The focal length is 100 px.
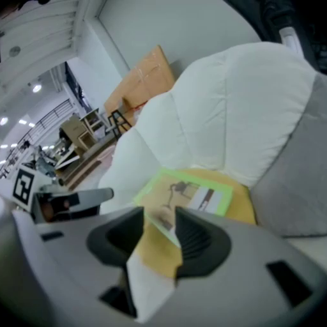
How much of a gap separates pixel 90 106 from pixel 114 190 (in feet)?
13.26

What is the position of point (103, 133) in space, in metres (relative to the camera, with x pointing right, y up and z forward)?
(-1.863, 0.949, 2.599)

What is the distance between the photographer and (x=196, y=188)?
22.5cm

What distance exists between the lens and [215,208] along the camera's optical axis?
0.17 meters

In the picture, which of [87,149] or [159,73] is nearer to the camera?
[159,73]

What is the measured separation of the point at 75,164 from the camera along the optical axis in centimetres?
165.1

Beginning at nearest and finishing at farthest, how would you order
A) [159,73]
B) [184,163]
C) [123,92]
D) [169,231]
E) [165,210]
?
[169,231]
[165,210]
[184,163]
[159,73]
[123,92]

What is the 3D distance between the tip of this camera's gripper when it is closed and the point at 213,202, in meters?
0.14

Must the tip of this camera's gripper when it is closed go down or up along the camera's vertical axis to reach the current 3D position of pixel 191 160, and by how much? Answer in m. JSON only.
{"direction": "up", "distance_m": 0.063}

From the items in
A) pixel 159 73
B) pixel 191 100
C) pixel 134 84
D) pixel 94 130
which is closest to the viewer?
pixel 191 100

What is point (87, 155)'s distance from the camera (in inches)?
69.20

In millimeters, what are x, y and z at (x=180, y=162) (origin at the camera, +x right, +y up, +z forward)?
(71, 4, 387)

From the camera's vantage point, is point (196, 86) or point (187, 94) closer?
point (196, 86)

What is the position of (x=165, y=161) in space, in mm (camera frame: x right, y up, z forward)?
(10, 7, 406)

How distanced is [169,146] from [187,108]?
0.15m

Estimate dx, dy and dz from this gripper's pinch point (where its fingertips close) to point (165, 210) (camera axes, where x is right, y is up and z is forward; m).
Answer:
(0.020, -0.065, 0.114)

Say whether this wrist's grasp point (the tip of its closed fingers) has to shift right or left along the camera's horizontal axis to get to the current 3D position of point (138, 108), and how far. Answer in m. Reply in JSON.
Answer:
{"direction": "left", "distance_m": 0.307}

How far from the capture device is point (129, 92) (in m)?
1.22

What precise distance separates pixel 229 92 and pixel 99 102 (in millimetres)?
3181

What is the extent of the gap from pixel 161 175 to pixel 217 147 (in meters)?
0.20

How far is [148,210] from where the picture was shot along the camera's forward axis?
0.24 metres

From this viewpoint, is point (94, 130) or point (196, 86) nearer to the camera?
point (196, 86)

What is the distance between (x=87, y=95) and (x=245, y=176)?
13.542 feet

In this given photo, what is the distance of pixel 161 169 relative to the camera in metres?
0.34

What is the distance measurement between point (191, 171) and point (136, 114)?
115.8 cm

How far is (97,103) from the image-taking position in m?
2.21

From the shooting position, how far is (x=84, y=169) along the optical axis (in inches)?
63.61
